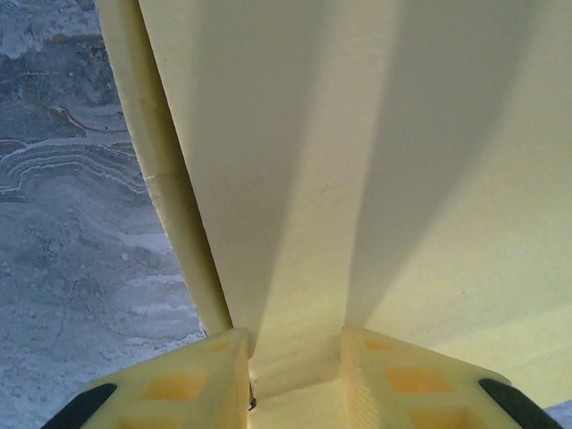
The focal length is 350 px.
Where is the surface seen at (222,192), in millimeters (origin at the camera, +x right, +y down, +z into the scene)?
(-17, -6, 86)

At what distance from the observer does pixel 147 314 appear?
0.124m

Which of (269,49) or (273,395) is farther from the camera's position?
(273,395)

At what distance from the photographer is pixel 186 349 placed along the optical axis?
77 mm

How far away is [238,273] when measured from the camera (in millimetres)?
91

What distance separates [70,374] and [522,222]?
158mm

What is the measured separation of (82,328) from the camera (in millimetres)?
123

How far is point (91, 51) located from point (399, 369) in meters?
0.138

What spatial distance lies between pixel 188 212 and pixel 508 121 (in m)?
0.092

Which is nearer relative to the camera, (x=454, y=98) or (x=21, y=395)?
(x=454, y=98)

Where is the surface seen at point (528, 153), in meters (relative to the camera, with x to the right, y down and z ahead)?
(0.068, -0.018, 0.099)

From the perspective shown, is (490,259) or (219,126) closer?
(219,126)

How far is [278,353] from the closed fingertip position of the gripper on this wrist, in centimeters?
0.8

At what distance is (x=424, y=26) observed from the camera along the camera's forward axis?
0.087m

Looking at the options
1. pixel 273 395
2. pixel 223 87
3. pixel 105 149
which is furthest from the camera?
pixel 105 149

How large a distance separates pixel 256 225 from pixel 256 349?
0.036 metres

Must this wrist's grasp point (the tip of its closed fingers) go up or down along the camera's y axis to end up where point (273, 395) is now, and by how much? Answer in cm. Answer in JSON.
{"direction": "down", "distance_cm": 1.8}

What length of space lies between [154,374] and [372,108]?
7.8cm

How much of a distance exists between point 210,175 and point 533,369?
5.10 inches

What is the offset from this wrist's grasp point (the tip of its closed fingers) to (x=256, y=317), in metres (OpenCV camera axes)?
(-0.010, -0.007, 0.002)

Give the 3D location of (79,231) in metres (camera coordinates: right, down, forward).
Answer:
(-0.074, 0.006, 0.123)

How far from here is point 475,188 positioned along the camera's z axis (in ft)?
0.323

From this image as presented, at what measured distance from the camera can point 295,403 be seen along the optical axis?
10.5 cm

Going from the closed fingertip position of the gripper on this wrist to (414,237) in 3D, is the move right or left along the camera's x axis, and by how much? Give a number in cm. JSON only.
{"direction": "right", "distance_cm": 3.3}

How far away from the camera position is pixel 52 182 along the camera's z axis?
4.80 inches

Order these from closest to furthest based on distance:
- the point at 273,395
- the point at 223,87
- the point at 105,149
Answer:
the point at 223,87, the point at 273,395, the point at 105,149

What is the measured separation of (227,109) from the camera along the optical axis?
8.3 centimetres
